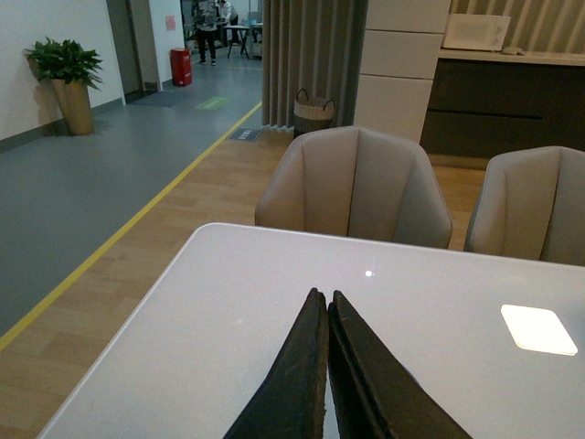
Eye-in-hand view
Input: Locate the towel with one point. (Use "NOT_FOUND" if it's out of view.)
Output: NOT_FOUND
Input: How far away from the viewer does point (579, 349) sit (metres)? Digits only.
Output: 0.545
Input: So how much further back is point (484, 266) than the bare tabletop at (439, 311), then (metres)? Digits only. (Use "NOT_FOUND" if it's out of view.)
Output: 0.117
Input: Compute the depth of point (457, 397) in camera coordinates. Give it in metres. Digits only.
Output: 0.470
